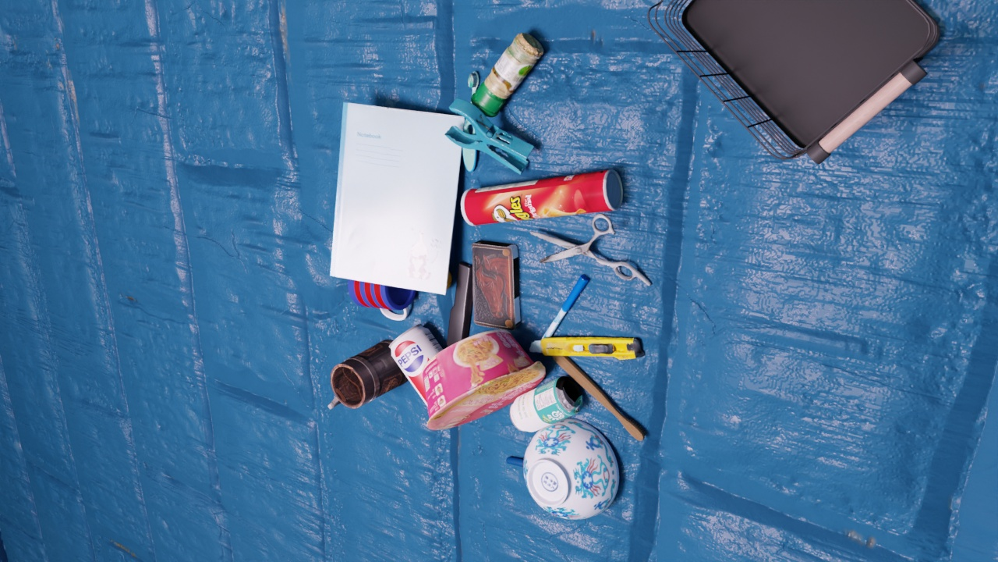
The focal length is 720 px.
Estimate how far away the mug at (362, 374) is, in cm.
115.7
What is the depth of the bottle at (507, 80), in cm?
90.7
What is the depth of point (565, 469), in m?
0.956
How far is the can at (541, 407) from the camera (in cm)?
100.3
